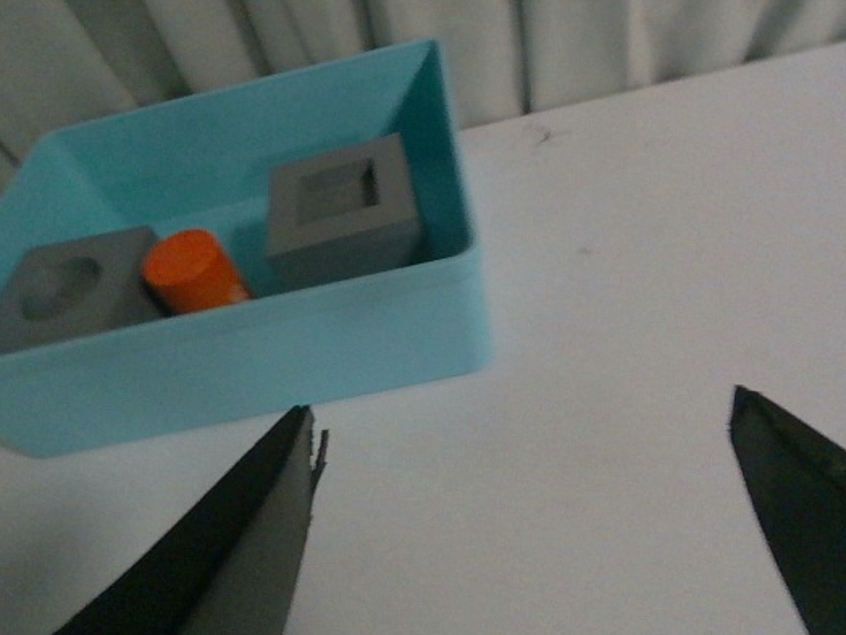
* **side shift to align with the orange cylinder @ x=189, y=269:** left: 15.6cm
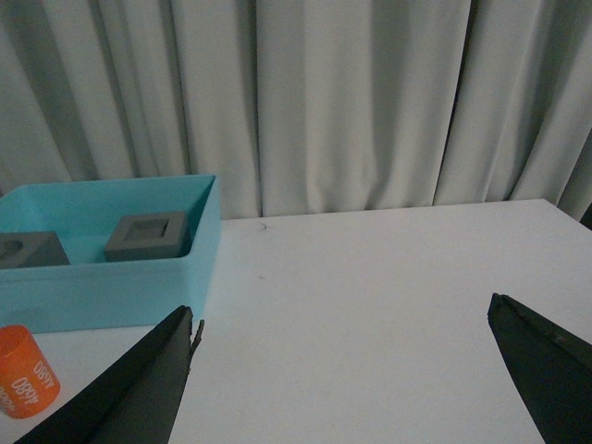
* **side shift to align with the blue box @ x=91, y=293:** left: 24.0cm
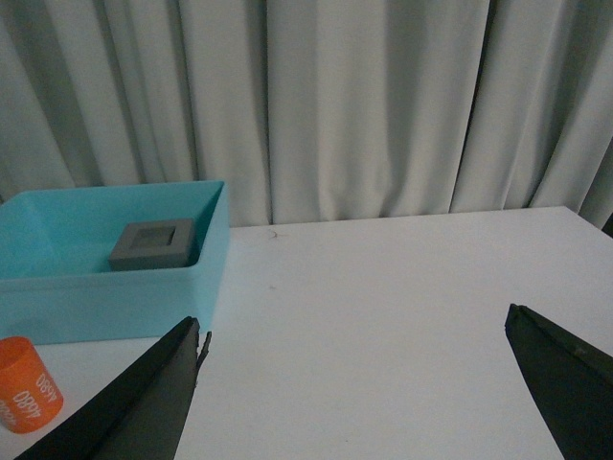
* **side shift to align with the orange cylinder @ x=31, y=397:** left: 25.7cm
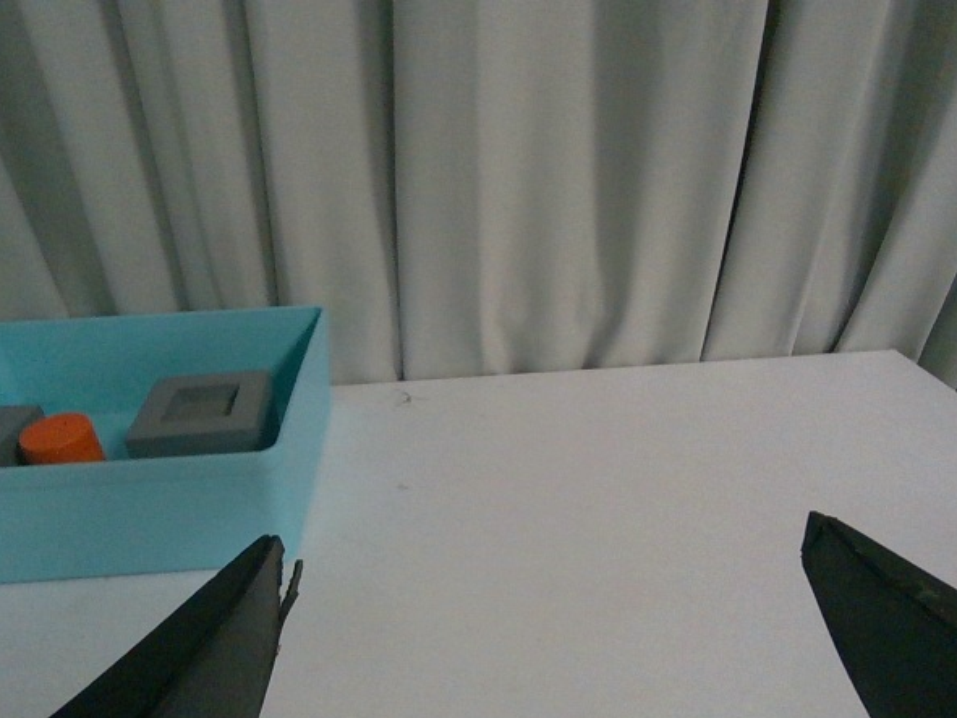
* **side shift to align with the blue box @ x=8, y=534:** left: 30.5cm
